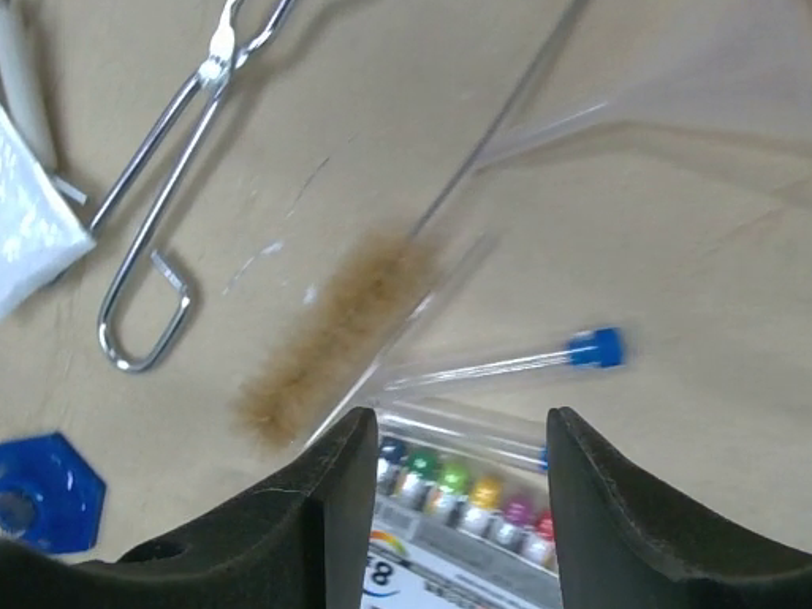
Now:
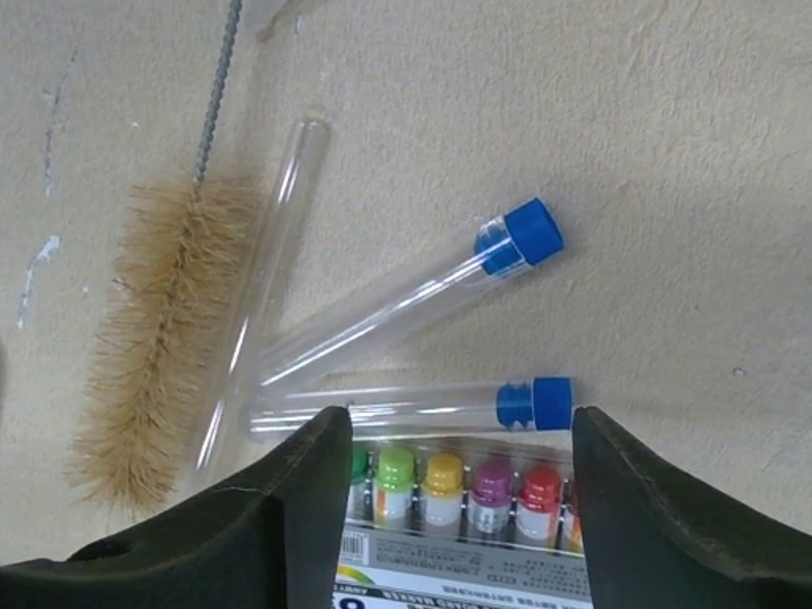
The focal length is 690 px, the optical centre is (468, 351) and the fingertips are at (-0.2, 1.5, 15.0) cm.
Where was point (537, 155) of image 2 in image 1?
[622, 301]
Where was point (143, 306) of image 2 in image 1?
[333, 308]
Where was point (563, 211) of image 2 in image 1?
[628, 341]
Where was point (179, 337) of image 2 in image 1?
[352, 337]
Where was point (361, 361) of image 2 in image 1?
[457, 394]
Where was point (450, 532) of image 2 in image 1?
[477, 533]
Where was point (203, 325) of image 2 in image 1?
[370, 334]
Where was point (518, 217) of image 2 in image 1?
[601, 335]
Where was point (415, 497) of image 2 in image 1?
[461, 499]
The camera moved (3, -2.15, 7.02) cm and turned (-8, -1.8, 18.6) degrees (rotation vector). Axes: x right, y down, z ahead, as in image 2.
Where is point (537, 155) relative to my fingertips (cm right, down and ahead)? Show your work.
Match in image 1: (622, 301)
Lens distortion: small
Corrected for the turn = (622, 301) rotated by (8, 1.8, -18.6) degrees = (608, 151)
Parallax in x = 608 - 537 = 71 px
Pixels from centre = 608 - 468 = 140 px
Depth = (focal length * move right - pixels from centre * move ahead) / parallax = (690 * 3 - 140 * 7.02) / 71 = (2070 - 982.8) / 71 = 1087.2 / 71 = 15.3 cm
Right of the camera = (x - centre x) * depth / focal length = (537 - 468) * 15.3 / 690 = 1.5 cm
Down from the camera = (y - centre y) * depth / focal length = (155 - 351) * 15.3 / 690 = -4.3 cm
From the fingertips = (right, down, depth) - fingertips = (1.5, -4.3, 15.3) - (-0.2, 1.5, 15.0) = (1.7, -5.8, 0.3) cm
Would the fingertips close on that exact spot? no
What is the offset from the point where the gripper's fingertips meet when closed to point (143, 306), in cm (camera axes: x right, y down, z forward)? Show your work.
Match in image 1: (333, 308)
Lens distortion: small
Corrected for the turn = (333, 308) rotated by (8, 1.8, -18.6) degrees = (331, 255)
Parallax in x = 331 - 143 = 188 px
Pixels from centre = 331 - 468 = -137 px
Depth = (focal length * move right - pixels from centre * move ahead) / parallax = (690 * 3 - (-137) * 7.02) / 188 = (2070 - (-961.74)) / 188 = 3031.74 / 188 = 16.1 cm
Right of the camera = (x - centre x) * depth / focal length = (143 - 468) * 16.1 / 690 = -7.6 cm
Down from the camera = (y - centre y) * depth / focal length = (306 - 351) * 16.1 / 690 = -1.1 cm
From the fingertips = (right, down, depth) - fingertips = (-7.6, -1.1, 16.1) - (-0.2, 1.5, 15.0) = (-7.4, -2.6, 1.1) cm
Would the fingertips close on that exact spot? no
